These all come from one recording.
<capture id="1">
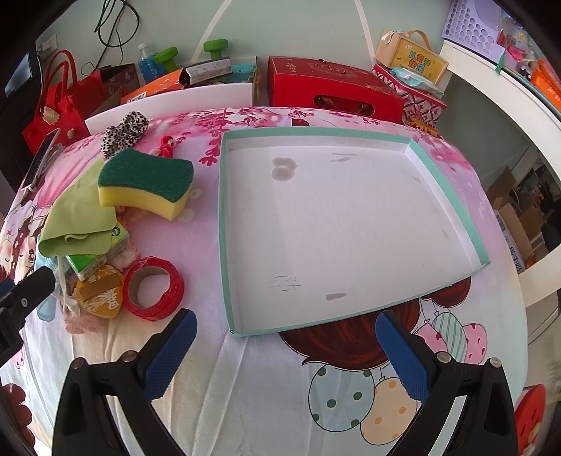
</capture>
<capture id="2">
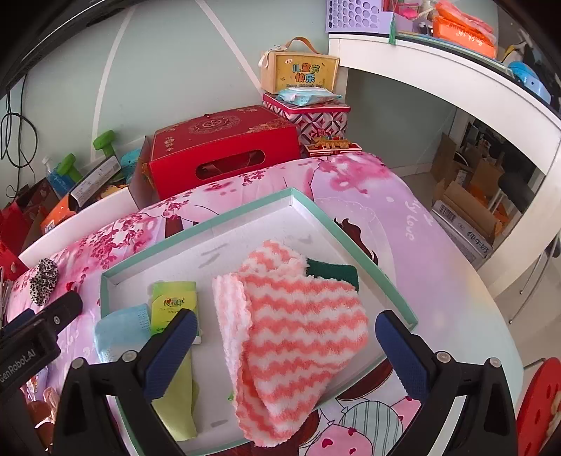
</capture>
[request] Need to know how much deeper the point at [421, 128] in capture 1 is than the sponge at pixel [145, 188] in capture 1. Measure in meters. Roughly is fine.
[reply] 0.30 m.
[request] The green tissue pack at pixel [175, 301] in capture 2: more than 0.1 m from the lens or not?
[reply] Yes.
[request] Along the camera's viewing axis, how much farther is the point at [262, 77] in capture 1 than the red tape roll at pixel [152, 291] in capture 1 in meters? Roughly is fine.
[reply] 0.33 m.
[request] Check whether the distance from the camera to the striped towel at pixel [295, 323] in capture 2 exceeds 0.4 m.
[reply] No.
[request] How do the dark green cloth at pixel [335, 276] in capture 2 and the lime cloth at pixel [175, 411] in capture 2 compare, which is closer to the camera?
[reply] The lime cloth.
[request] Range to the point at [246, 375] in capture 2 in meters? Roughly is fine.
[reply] 0.13 m.
